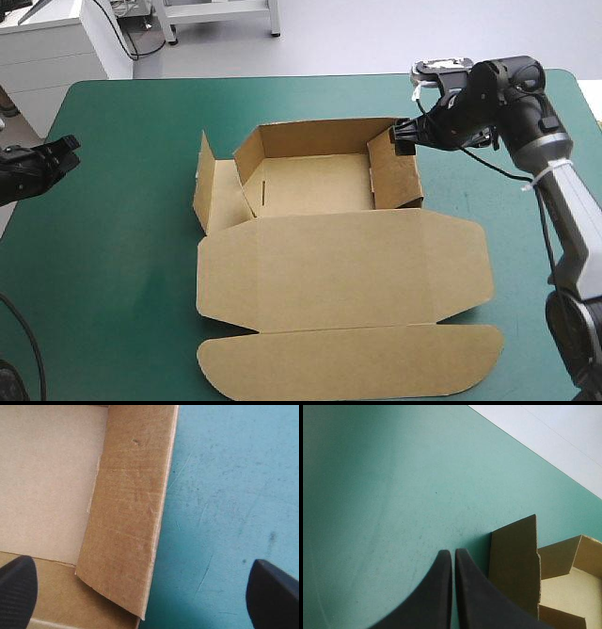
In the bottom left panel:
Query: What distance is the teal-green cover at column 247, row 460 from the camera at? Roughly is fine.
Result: around 31 centimeters
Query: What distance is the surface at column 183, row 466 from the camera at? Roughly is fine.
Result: around 31 centimeters
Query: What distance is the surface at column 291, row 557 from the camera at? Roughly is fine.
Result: around 30 centimeters
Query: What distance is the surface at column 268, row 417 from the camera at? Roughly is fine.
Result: around 31 centimeters
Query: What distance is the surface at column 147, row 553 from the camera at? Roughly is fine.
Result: around 20 centimeters
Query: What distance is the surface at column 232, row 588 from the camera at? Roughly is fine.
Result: around 31 centimeters
